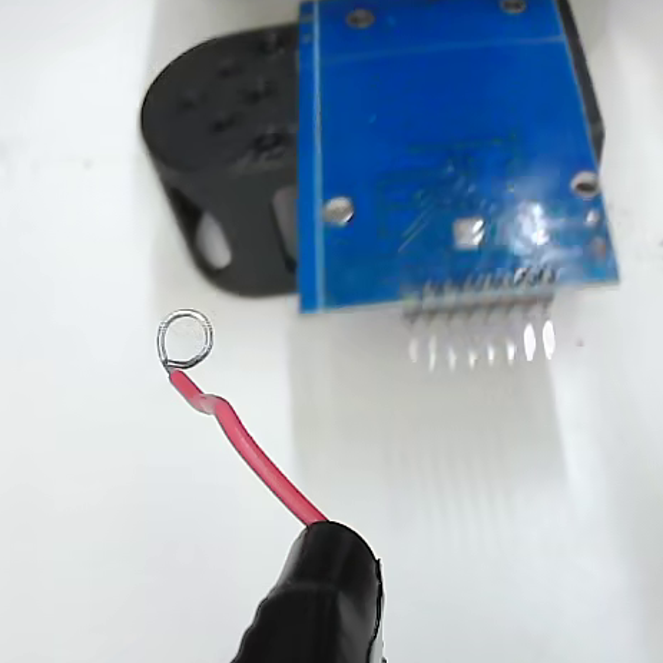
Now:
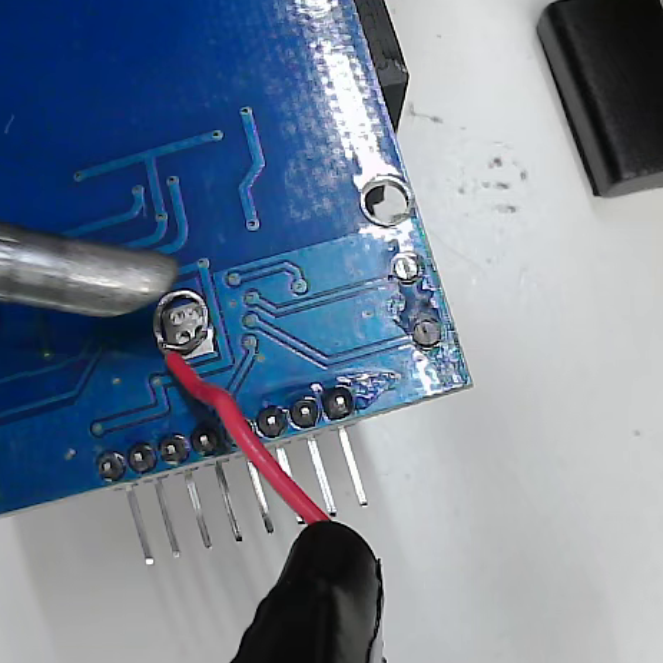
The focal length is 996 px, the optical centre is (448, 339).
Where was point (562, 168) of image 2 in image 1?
out of view
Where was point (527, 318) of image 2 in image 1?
out of view
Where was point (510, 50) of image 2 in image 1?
out of view
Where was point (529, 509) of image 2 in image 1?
[662, 454]
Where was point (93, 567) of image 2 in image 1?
[352, 447]
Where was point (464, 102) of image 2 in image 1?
[645, 203]
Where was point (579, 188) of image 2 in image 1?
out of view
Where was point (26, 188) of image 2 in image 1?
[380, 151]
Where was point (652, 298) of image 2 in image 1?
out of view
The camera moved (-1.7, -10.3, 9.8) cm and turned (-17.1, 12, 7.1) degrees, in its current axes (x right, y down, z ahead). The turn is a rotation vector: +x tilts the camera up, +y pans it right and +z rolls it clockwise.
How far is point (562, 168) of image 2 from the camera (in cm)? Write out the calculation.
Match in image 1: out of view, so can't triangulate
Depth: about 24.5 cm
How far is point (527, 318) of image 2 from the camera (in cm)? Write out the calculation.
Match in image 1: out of view, so can't triangulate
Depth: about 23.5 cm
